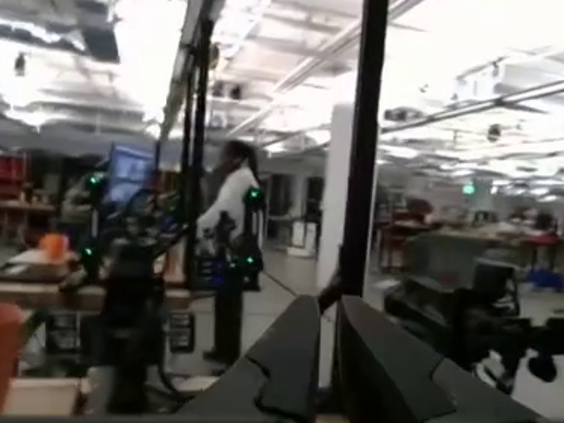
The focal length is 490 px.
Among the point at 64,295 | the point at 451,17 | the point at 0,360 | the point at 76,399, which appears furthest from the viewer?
the point at 451,17

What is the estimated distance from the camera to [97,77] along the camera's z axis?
5357 mm

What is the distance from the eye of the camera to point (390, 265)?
18.111 ft

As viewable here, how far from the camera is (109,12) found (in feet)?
15.345

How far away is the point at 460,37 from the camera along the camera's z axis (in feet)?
14.921

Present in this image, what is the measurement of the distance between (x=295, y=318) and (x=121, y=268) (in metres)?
0.591

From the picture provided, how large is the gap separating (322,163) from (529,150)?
7.477 ft

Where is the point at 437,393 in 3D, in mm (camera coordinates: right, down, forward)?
(20, 24, 62)

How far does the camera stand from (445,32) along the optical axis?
449.4cm

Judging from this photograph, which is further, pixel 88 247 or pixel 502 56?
pixel 502 56

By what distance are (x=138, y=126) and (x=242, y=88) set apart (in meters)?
1.248

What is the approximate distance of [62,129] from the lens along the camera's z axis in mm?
5441

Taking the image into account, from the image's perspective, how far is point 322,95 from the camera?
5.556 m

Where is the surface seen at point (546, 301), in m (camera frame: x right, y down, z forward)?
(2.917, 0.992, 5.276)

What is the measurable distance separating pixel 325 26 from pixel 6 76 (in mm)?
3346

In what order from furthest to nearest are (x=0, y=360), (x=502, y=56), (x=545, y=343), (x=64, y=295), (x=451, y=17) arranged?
(x=502, y=56) > (x=451, y=17) > (x=64, y=295) > (x=545, y=343) > (x=0, y=360)

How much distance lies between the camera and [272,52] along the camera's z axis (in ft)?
17.781

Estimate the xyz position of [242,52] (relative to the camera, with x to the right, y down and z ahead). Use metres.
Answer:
(-0.430, -1.745, 5.468)

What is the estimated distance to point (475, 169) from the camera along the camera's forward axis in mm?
5452

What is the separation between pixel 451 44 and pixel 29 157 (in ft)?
14.877

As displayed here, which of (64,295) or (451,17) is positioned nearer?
(64,295)

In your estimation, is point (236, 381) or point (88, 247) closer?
point (236, 381)

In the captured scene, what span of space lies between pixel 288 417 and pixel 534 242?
19.684 ft
